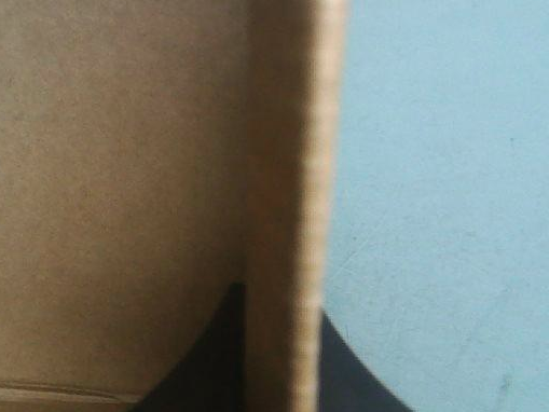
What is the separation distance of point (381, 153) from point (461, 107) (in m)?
0.060

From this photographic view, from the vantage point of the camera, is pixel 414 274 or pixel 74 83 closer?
pixel 74 83

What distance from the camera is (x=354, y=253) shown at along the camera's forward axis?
0.321 m

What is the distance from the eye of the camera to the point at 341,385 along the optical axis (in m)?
0.081

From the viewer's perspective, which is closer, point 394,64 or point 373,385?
point 373,385

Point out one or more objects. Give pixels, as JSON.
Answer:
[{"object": "box wall", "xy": [82, 164]}, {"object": "cover", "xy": [286, 186]}]

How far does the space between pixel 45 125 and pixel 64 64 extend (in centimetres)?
1.9

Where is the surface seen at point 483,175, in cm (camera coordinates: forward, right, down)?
(33.4, 12.9, -1.9)

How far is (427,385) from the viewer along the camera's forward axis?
0.318 metres

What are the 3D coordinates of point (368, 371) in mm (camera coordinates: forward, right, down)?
(85, 15, 26)

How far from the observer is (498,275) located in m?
0.329

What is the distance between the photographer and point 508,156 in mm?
337

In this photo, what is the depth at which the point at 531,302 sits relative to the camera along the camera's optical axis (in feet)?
1.078

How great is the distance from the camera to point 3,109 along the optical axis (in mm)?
158

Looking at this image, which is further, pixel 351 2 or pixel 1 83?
pixel 351 2

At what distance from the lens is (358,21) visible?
335mm

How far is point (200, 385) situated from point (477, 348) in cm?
28.2
